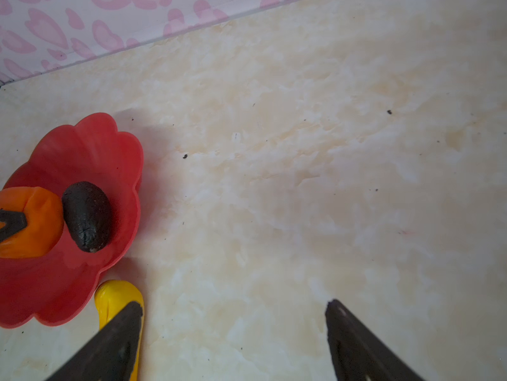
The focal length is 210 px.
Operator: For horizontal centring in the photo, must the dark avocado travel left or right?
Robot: Right.
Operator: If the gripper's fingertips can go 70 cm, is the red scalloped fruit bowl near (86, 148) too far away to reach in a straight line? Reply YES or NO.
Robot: NO.
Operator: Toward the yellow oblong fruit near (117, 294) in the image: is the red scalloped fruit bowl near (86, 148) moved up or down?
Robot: Down.
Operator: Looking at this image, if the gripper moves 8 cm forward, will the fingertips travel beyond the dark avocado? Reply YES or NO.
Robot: NO.
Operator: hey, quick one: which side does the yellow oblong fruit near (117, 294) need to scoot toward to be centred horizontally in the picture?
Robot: Right.
